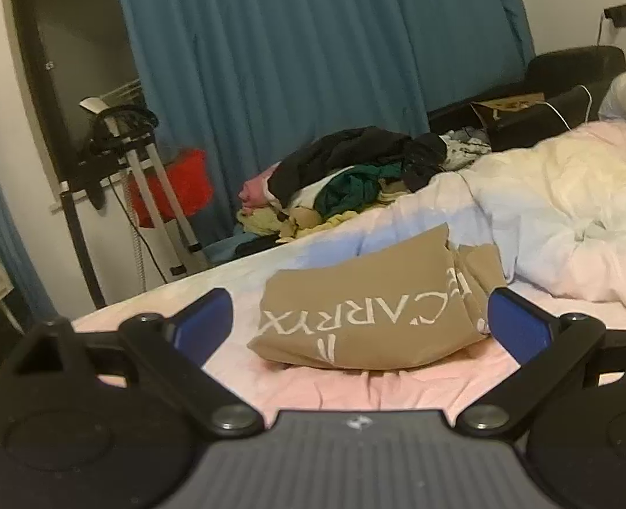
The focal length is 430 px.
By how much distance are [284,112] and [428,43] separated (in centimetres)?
60.4

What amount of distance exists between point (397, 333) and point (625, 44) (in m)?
1.507

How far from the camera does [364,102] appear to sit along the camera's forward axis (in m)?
1.529

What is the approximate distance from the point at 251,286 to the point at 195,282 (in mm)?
150

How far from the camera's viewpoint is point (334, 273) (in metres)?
0.507

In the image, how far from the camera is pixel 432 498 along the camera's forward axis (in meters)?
0.046

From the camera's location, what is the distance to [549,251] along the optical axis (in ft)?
1.391

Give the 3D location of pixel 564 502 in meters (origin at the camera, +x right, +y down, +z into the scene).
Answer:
(0.030, 0.033, 0.041)

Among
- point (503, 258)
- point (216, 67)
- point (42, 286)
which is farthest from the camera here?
point (42, 286)

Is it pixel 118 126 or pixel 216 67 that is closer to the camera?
pixel 118 126

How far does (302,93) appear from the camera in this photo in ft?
5.034

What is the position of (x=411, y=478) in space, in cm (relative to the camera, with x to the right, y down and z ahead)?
(1.2, 2.9, 4.9)

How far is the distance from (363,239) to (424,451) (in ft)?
2.004

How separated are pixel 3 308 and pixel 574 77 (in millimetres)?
2686

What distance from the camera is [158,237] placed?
1.256 m

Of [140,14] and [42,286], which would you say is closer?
[140,14]

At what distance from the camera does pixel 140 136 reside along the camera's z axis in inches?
50.44

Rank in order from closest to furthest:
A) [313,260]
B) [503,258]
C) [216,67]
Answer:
[503,258], [313,260], [216,67]

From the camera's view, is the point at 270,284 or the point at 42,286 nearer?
the point at 270,284

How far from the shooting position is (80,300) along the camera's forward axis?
6.382 feet

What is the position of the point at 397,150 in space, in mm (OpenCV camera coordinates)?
(273, -335, 1351)

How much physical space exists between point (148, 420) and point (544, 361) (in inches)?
2.63

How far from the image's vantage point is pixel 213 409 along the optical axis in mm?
63
